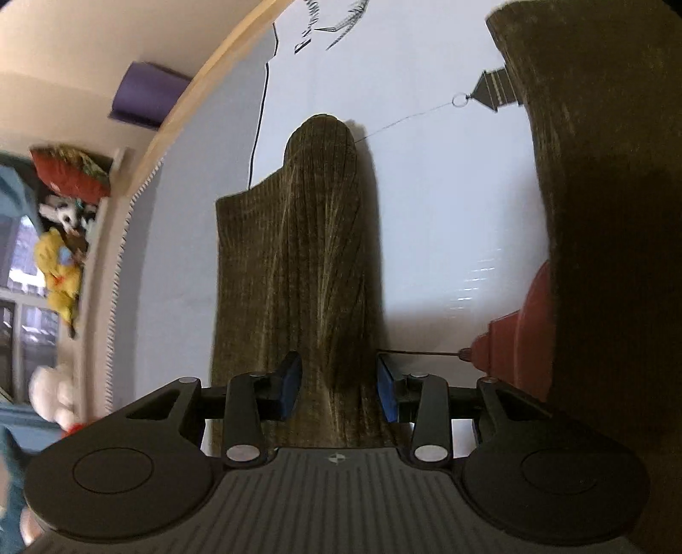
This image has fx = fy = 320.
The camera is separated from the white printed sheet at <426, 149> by 13.6 centimetres.
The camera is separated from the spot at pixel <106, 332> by 96.9 centimetres.
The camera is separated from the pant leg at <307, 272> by 15.8 centimetres.
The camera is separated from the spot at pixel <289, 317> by 16.1 centimetres.
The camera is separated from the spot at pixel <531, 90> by 9.5 centimetres.
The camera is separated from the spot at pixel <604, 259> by 7.5 centimetres.
